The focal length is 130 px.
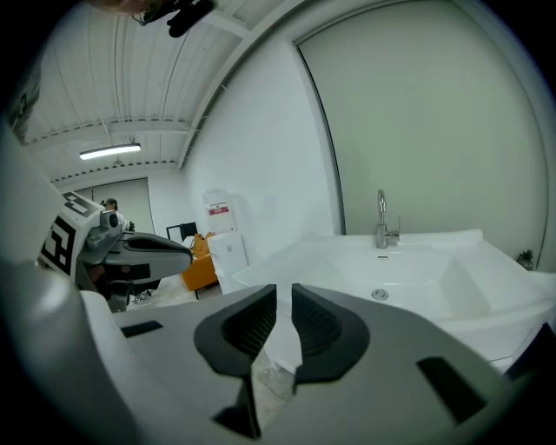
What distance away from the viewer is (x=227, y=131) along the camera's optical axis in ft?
4.27

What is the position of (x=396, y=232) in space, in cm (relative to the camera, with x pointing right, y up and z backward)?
(50.2, -4.9, -45.0)

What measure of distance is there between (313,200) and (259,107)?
3.049 feet

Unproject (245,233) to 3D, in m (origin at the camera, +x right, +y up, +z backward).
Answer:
(-0.364, -0.133, -1.383)

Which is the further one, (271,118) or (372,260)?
(271,118)

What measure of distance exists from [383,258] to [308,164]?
629 millimetres

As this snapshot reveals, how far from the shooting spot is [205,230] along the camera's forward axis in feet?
8.46

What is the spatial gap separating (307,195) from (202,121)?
2.50 m

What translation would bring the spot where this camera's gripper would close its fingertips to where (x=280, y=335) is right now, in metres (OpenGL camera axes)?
(0.011, -0.414, -0.330)

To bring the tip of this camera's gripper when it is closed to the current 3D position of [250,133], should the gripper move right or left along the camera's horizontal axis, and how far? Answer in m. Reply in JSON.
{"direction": "left", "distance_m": 0.249}

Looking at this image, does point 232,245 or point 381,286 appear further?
point 232,245

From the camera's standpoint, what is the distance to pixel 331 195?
0.72m

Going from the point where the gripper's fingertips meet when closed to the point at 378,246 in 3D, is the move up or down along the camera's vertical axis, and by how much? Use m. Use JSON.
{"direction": "down", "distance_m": 0.065}

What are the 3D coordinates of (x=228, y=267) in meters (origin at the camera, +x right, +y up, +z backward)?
(-0.536, -0.493, -1.305)

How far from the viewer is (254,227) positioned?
1236mm

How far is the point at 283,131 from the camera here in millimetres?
804

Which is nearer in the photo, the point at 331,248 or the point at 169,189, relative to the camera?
the point at 331,248

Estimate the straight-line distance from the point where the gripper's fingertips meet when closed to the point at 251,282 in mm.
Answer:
428

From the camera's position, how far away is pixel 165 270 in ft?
0.40

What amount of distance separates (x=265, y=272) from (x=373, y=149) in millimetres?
881

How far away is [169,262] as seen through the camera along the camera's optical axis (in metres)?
0.12

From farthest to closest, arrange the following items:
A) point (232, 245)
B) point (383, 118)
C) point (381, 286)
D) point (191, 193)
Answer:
point (191, 193) > point (232, 245) > point (383, 118) > point (381, 286)

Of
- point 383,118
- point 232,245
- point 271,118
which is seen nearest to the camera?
point 383,118

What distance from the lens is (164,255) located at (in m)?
0.12

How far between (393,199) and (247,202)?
1162 millimetres

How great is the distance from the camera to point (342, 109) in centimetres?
65.0

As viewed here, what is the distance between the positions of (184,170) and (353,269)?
15.078 feet
